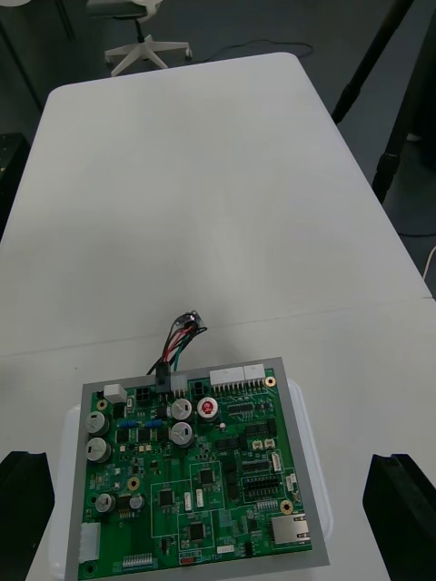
Which one is more distant from the lens: the spot at pixel x=390, y=200 or the spot at pixel x=299, y=279?
A) the spot at pixel x=299, y=279
B) the spot at pixel x=390, y=200

B) the spot at pixel x=390, y=200

